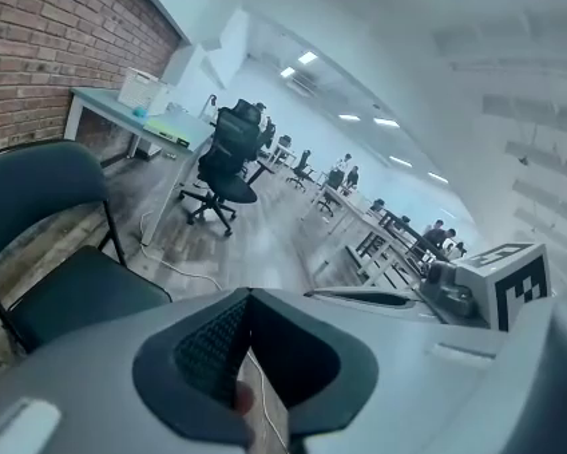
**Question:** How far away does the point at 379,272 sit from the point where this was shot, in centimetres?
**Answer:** 214 centimetres

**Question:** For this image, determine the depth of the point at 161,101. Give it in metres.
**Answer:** 0.92 metres

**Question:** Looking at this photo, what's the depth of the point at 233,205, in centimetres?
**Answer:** 245 centimetres

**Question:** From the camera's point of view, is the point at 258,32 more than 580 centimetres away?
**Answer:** no

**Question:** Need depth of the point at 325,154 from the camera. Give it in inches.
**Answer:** 207 inches

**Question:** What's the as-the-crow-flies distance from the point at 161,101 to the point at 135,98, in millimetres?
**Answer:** 168 millimetres

